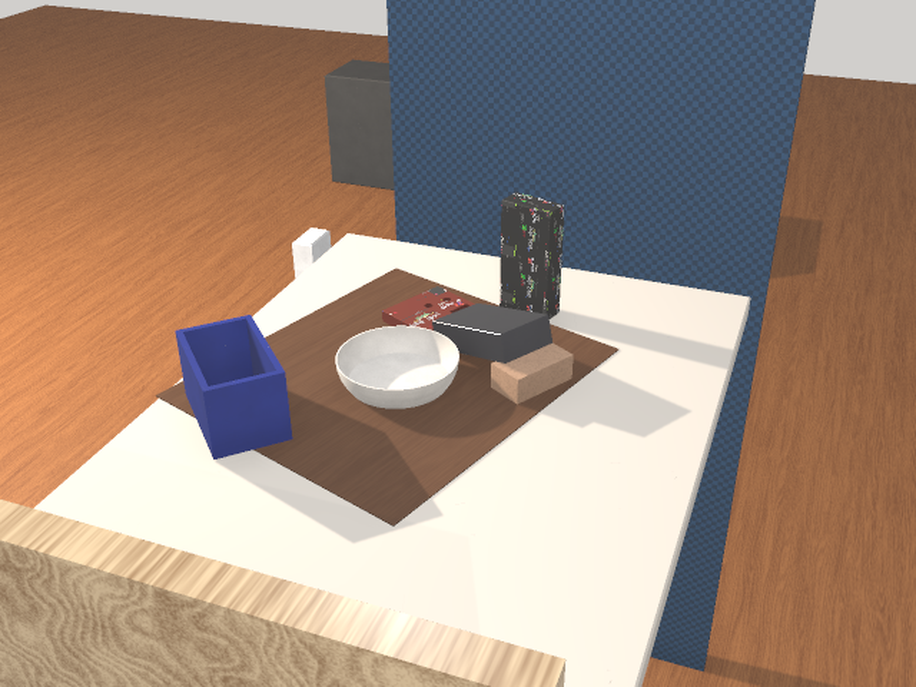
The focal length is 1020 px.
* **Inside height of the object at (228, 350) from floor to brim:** 0.071m
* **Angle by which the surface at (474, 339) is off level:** 90°
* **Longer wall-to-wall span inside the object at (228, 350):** 0.111m
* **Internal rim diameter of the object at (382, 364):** 0.127m
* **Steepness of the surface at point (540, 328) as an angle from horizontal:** 73°
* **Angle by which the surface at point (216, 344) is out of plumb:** 0°
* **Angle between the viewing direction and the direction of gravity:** 59°
